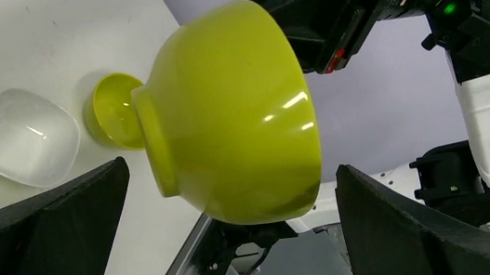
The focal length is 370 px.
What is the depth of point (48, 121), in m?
0.431
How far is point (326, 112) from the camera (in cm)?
79.7
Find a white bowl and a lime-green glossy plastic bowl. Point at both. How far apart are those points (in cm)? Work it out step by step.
White bowl: pixel (24, 137), depth ≈ 41.8 cm
Lime-green glossy plastic bowl: pixel (111, 117), depth ≈ 51.3 cm
Offset in the image plane ≈ 7.1 cm
Depth offset = 51.3 − 41.8 = 9.5 cm
Distance = √(offset in the image plane² + depth offset²) = √(7.1² + 9.5²) = 11.9 cm
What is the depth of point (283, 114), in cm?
13.0
